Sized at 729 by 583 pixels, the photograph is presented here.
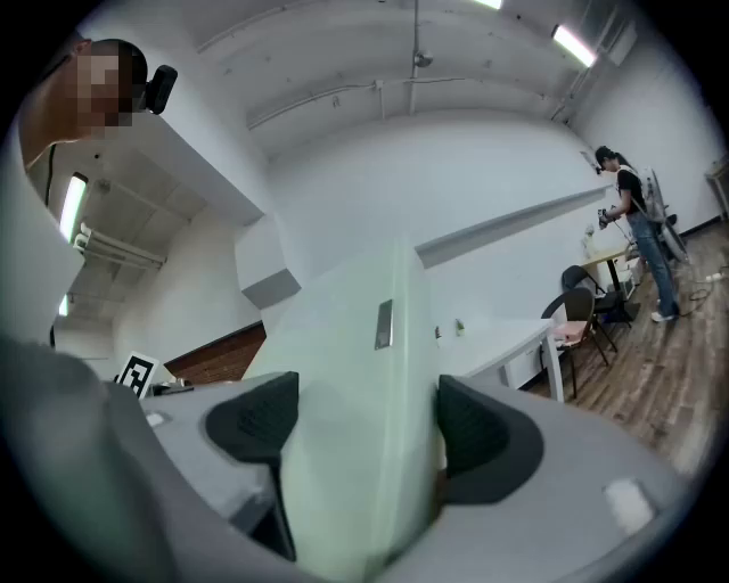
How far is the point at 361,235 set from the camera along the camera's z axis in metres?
1.27

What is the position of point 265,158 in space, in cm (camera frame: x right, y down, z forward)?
(-112.4, -149.1, 150.5)

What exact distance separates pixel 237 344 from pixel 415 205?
203.2 cm

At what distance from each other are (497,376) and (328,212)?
1976mm

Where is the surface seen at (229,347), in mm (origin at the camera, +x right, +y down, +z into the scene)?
(-1352, 575, 1405)

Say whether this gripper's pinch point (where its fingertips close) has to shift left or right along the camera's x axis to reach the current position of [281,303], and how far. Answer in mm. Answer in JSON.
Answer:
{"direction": "left", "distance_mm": 621}

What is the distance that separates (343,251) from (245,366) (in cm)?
140.7

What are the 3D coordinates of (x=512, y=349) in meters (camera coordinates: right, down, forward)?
(0.681, 0.273, 0.632)

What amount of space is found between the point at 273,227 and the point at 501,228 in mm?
1979

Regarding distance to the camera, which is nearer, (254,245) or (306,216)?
(254,245)

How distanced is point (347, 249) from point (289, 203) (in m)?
0.76

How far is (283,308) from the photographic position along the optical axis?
121.3 centimetres

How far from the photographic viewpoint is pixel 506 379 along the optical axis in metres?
1.11

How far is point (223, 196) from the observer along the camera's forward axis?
888 millimetres

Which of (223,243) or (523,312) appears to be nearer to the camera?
(523,312)

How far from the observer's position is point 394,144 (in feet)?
4.65

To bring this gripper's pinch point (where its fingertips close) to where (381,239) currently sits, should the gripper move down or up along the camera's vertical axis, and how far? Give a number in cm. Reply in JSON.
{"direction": "up", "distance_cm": 43.0}

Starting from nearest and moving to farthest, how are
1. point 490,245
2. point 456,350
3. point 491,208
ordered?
1. point 456,350
2. point 491,208
3. point 490,245

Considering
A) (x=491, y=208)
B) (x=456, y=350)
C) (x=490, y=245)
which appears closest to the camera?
(x=456, y=350)

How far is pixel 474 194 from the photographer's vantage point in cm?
123.6

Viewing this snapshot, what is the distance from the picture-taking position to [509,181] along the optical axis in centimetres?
122.4

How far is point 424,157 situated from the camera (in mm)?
1351

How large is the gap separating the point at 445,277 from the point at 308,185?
1479 millimetres

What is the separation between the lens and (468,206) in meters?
1.22

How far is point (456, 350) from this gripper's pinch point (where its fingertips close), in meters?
1.23

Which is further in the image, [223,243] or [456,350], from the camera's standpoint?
[223,243]

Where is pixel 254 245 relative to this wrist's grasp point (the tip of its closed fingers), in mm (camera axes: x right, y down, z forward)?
(-826, -391, 1038)
